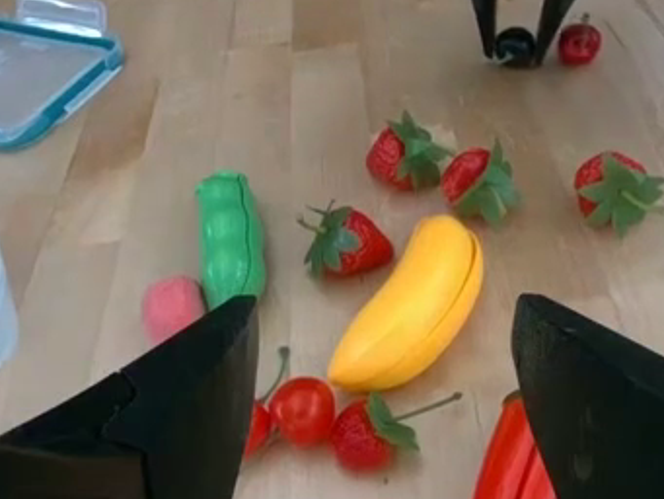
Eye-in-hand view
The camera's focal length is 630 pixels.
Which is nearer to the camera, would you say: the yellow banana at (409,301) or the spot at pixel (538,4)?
yellow banana at (409,301)

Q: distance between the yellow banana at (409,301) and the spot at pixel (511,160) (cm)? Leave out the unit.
12.6

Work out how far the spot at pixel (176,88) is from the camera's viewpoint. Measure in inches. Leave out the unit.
16.8

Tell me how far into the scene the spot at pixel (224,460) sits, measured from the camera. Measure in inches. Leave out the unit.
3.4

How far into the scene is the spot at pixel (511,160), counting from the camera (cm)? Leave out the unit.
33.4

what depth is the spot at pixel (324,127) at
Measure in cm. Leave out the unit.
37.6

